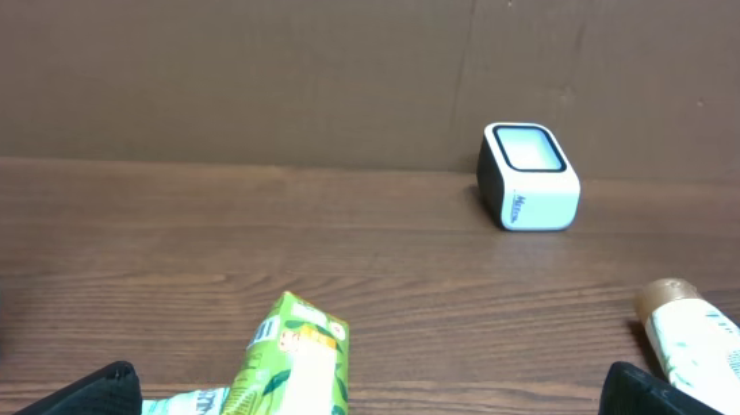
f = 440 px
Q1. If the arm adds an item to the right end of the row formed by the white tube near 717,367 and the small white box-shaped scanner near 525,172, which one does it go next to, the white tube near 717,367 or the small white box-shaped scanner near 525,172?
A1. The white tube.

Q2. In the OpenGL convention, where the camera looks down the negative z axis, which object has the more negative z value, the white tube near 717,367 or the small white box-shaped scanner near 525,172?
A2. The small white box-shaped scanner.

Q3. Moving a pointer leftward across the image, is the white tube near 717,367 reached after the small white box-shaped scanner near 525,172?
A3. No.

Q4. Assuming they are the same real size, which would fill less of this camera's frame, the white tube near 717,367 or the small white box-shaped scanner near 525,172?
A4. The small white box-shaped scanner.

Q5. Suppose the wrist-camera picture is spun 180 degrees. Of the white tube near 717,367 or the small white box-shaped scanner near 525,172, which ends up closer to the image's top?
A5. The white tube.

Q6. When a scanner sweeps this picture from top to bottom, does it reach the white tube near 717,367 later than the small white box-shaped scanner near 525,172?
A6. Yes.

